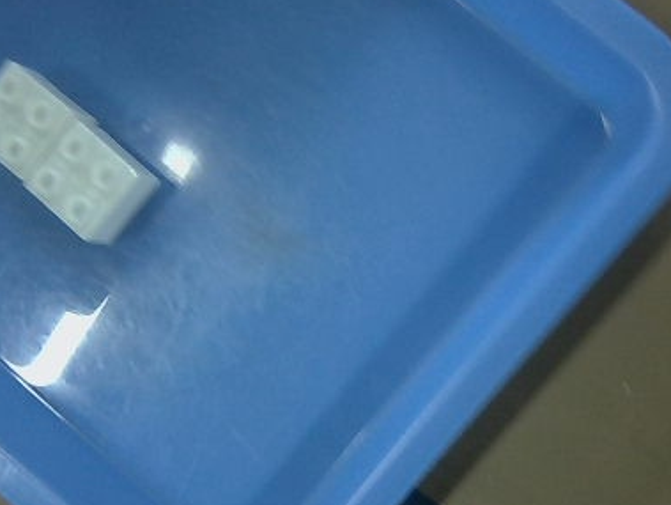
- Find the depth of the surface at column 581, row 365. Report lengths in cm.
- It's 28.8 centimeters away.
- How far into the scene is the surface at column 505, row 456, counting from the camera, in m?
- Somewhere near 0.292 meters.
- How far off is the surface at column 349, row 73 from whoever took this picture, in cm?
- 31.0 centimeters.
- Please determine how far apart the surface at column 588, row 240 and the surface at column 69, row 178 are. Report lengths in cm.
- The distance is about 18.5 centimeters.
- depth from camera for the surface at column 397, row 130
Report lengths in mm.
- Its depth is about 305 millimeters.
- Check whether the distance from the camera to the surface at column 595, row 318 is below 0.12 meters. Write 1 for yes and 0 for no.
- 0
